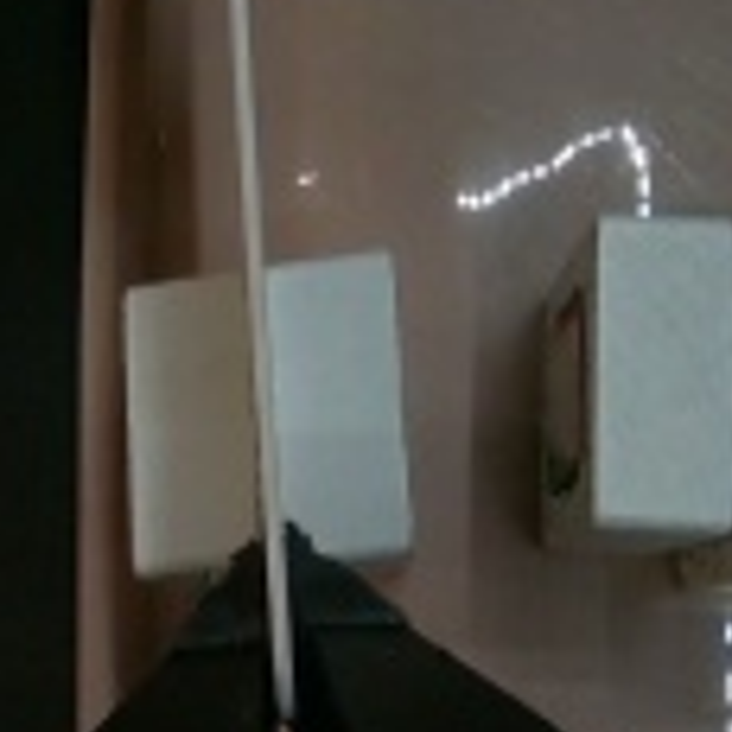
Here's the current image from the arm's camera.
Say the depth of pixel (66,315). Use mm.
About 200 mm from the camera.
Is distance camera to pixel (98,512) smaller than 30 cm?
Yes
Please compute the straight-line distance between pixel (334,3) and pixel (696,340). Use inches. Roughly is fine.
Estimated: 4 in.
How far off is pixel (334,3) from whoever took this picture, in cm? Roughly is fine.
Depth: 21 cm.
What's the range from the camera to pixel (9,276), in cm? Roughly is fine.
About 20 cm.
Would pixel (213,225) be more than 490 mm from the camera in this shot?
No
